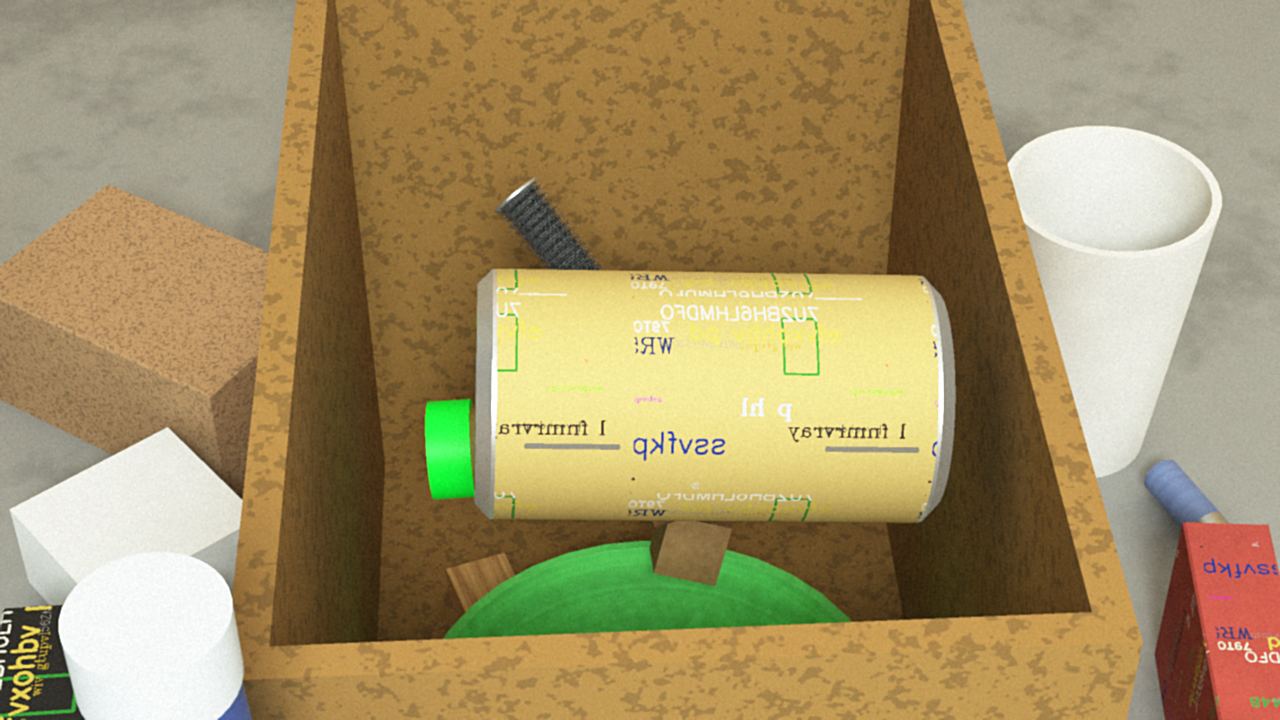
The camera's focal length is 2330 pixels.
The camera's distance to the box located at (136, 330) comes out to 84 centimeters.
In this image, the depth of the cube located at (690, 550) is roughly 75 centimeters.
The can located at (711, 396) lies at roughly 59 centimeters from the camera.
